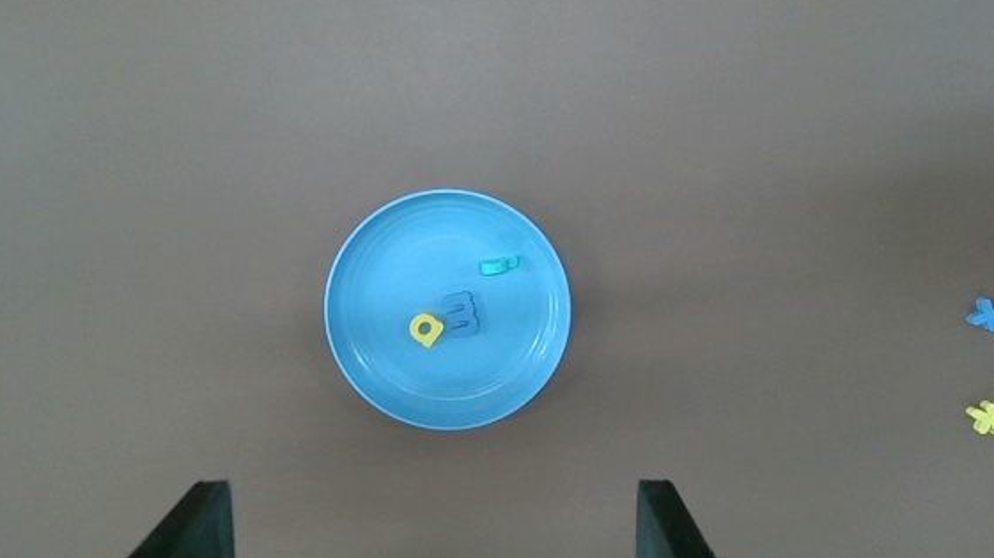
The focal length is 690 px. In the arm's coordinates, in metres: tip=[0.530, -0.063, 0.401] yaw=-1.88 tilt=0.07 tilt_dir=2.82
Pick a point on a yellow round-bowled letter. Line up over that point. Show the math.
Yellow round-bowled letter: at (426, 328)
Where the gripper would land: (468, 236)
Gap right in the picture ≈ -0.036 m
Gap up in the picture ≈ -0.077 m
Picture right, in the arm's axes = (cos(yaw), sin(yaw)) = (cos(-1.88), sin(-1.88)) = (-0.304, -0.953)
Picture up, in the arm's axes = (-sin(yaw), cos(yaw)) = (0.953, -0.304)
Move = gap right × picture right + gap up × picture up = -0.036 × (-0.304, -0.953) + (-0.077) × (0.953, -0.304) = (-0.062, 0.058) m
Goal = tip + move = (0.530, -0.063) + (-0.062, 0.058) = (0.468, -0.005) m
Distance to move = √((-0.062)² + 0.058²) = 0.085 m
Already lined up (within 0.02 m)? 0.085 ≥ 0.02, so no
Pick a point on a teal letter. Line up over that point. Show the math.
Teal letter: at (500, 266)
Where the gripper would land: (468, 236)
Gap right in the picture ≈ 0.026 m
Gap up in the picture ≈ -0.024 m
Picture right, in the arm's axes = (cos(yaw), sin(yaw)) = (cos(-1.88), sin(-1.88)) = (-0.304, -0.953)
Picture up, in the arm's axes = (-sin(yaw), cos(yaw)) = (0.953, -0.304)
Move = gap right × picture right + gap up × picture up = 0.026 × (-0.304, -0.953) + (-0.024) × (0.953, -0.304) = (-0.031, -0.017) m
Goal = tip + move = (0.530, -0.063) + (-0.031, -0.017) = (0.499, -0.080) m
Distance to move = √((-0.031)² + (-0.017)²) = 0.035 m
Already lined up (within 0.02 m)? 0.035 ≥ 0.02, so no
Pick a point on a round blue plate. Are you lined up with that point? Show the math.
Round blue plate: at (372, 362)
Where the gripper would land: (468, 236)
Gap right in the picture ≈ -0.081 m
Gap up in the picture ≈ -0.104 m
Picture right, in the arm's axes = (cos(yaw), sin(yaw)) = (cos(-1.88), sin(-1.88)) = (-0.304, -0.953)
Picture up, in the arm's axes = (-sin(yaw), cos(yaw)) = (0.953, -0.304)
Move = gap right × picture right + gap up × picture up = -0.081 × (-0.304, -0.953) + (-0.104) × (0.953, -0.304) = (-0.074, 0.109) m
Goal = tip + move = (0.530, -0.063) + (-0.074, 0.109) = (0.456, 0.046) m
Distance to move = √((-0.074)² + 0.109²) = 0.132 m
Lined up (within 0.02 m)? 0.132 ≥ 0.02, so no
